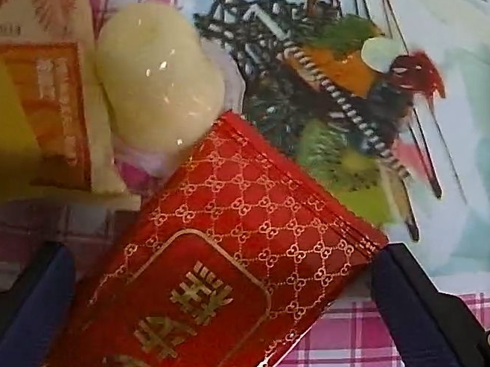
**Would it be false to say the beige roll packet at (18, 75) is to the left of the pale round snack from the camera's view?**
no

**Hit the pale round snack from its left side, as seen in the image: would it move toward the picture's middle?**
yes

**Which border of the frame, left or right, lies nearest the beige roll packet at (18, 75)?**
left

